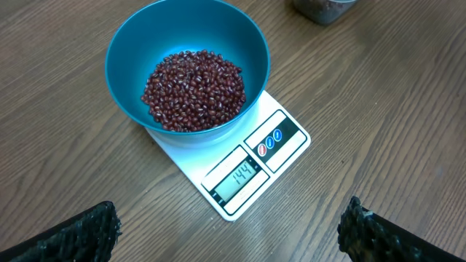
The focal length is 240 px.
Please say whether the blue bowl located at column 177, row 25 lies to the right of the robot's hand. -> No
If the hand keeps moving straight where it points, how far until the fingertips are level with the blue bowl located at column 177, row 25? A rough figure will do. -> Approximately 25 cm.
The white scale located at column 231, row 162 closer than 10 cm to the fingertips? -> No
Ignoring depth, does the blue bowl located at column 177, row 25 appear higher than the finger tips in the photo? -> Yes.
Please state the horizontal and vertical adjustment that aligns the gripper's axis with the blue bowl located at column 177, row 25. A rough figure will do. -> It's 7 cm left and 6 cm up.
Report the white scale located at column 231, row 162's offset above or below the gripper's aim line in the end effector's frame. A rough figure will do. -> Shift 9 cm down.
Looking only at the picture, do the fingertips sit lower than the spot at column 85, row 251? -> No.
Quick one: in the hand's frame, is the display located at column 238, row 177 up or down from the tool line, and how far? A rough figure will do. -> Move the gripper 10 cm down.
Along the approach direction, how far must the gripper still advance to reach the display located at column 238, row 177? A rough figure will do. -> Looks like 16 cm.
